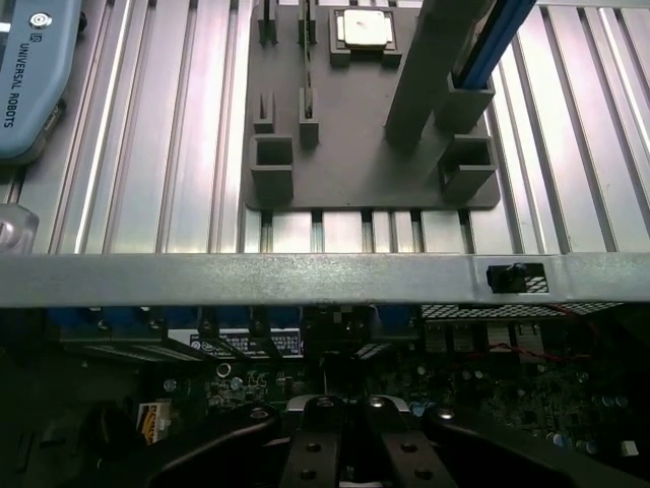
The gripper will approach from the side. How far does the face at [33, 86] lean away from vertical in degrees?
88°
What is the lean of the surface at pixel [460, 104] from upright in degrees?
4°
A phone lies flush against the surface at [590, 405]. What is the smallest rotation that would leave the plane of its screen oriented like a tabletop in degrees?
3°
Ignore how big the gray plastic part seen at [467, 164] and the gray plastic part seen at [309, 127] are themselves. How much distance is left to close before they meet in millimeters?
99 mm
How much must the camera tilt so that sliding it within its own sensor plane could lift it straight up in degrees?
69°
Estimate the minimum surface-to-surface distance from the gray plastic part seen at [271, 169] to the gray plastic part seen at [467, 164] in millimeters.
115 mm
